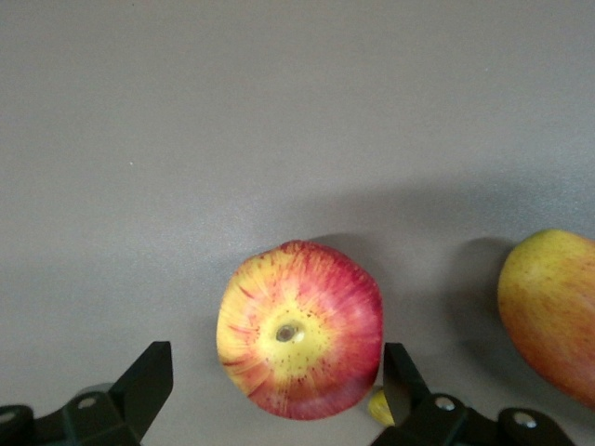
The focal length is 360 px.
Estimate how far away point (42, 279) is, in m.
0.218
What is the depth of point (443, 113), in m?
0.187
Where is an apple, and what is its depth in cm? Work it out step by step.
Location: (299, 343)
Endpoints: (299, 242), (299, 419)
Span in pixels = 419 - 242 = 177 px
Physical span ~ 6.7 cm
Depth = focal length * physical span / span in pixels = 360 * 6.7 / 177 = 13.6 cm
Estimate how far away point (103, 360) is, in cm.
21.1
